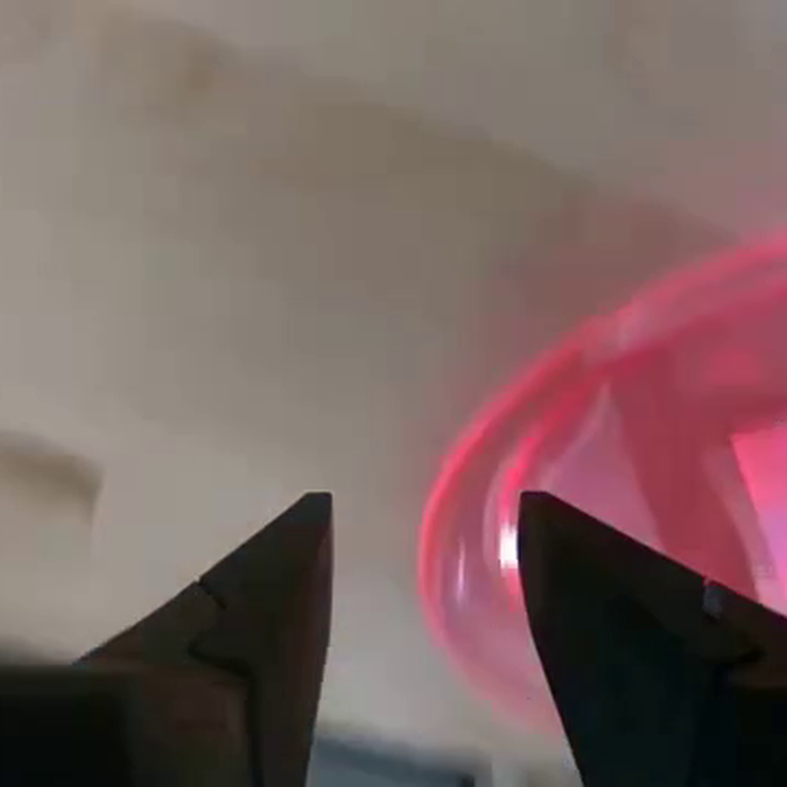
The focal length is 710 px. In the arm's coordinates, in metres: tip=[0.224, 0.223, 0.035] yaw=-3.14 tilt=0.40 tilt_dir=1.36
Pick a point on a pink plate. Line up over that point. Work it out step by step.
Pink plate: pixel (748, 482)
Where the gripper would land: (428, 354)
Offset right in the image ~ 0.069 m
Offset up in the image ~ -0.025 m
Image right, in the arm's axes = (cos(yaw), sin(yaw)) = (cos(-3.14), sin(-3.14)) = (-1.000, -0.002)
Image up, in the arm's axes = (-sin(yaw), cos(yaw)) = (0.002, -1.000)
Move = offset right * image right + offset up * image up = 0.069 * (-1.000, -0.002) + (-0.025) * (0.002, -1.000) = (-0.069, 0.025) m
Target = tip + move = (0.224, 0.223) + (-0.069, 0.025) = (0.155, 0.248) m
Distance to move = sqrt((-0.069)**2 + 0.025**2) = 0.073 m
Lined up before moving (within 0.02 m)? 0.073 >= 0.02, so no
